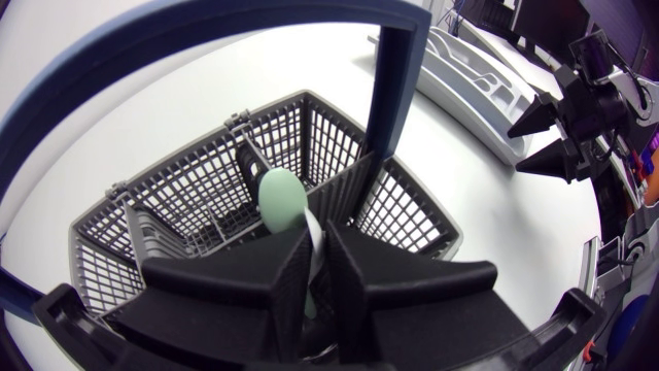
> Could you check which is nearer to the camera, pixel (x=189, y=232) or the green spoon @ (x=280, y=201)?
The green spoon @ (x=280, y=201).
> Estimate how far the green spoon @ (x=280, y=201) lies from the blue handle @ (x=396, y=93) in the physical scene. Report lengths in meters.
0.074 m.
> Roughly how much farther back than pixel (x=438, y=345) is the blue handle @ (x=396, y=93)? Report lengths in meters.
0.064 m.
